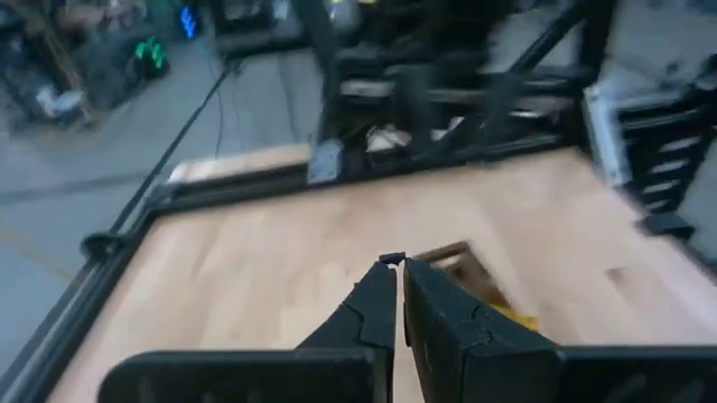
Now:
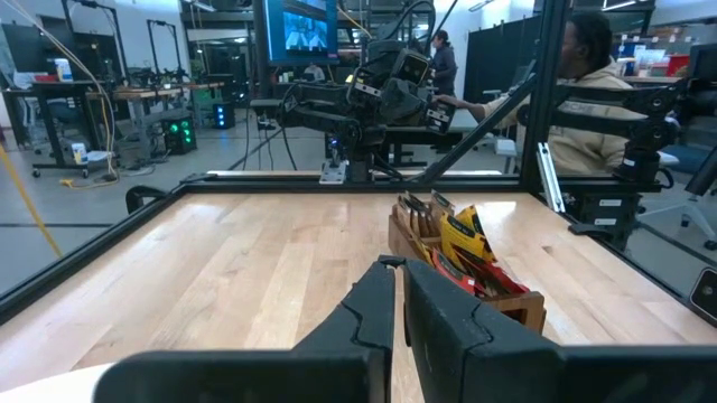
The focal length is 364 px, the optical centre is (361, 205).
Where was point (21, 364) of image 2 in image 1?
out of view
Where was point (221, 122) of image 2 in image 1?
[189, 34]
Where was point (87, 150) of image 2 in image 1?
[55, 95]
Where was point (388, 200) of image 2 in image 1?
[397, 195]
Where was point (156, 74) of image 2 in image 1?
out of view
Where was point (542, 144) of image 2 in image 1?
[590, 90]
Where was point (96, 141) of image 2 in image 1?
[61, 84]
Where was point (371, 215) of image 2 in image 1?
[380, 230]
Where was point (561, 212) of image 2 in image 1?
[619, 187]
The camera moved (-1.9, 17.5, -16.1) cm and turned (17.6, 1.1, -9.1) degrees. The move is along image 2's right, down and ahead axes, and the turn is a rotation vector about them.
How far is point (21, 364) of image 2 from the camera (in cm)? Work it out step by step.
In image 1: out of view, so can't triangulate
Depth ≈ 31.6 cm
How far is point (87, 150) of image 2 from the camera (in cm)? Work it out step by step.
In image 1: (55, 95)
Lens distortion: small
With the camera's turn undone = (55, 95) rotated by (-17.6, -1.1, 9.1) degrees = (74, 164)
Shift in y = 164 - 150 = 14 px
Pixels from centre = 164 - 205 = -41 px
Depth = (focal length · move down - pixels from centre · move ahead) / shift = (364 · 17.5 - (-41) · (-16.1)) / 14 = (6370 - 660.1) / 14 = 5709.9 / 14 = 407.8 cm
